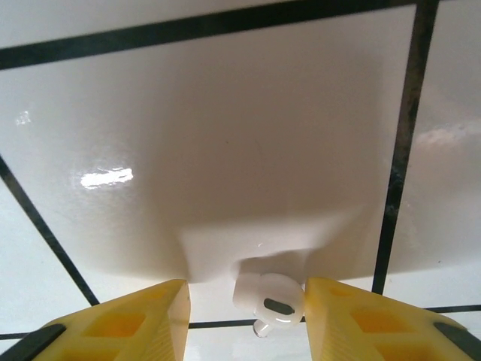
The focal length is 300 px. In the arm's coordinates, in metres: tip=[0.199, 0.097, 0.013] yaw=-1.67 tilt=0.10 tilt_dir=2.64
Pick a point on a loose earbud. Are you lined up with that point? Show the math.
Loose earbud: pixel (272, 299)
Spot straight below the gripper: (246, 293)
Error right in the image ~ 0.008 m
Error up in the image ~ 0.004 m
Image right, in the arm's axes = (cos(yaw), sin(yaw)) = (cos(-1.67), sin(-1.67)) = (-0.099, -0.995)
Image up, in the arm's axes = (-sin(yaw), cos(yaw)) = (0.995, -0.099)
Move = error right * image right + error up * image up = 0.008 * (-0.099, -0.995) + 0.004 * (0.995, -0.099) = (0.003, -0.008) m
Goal = tip + move = (0.199, 0.097) + (0.003, -0.008) = (0.202, 0.089) m
Length of the move = sqrt(0.003**2 + (-0.008)**2) = 0.009 m
Lined up (within 0.02 m)? 0.009 < 0.02, so yes
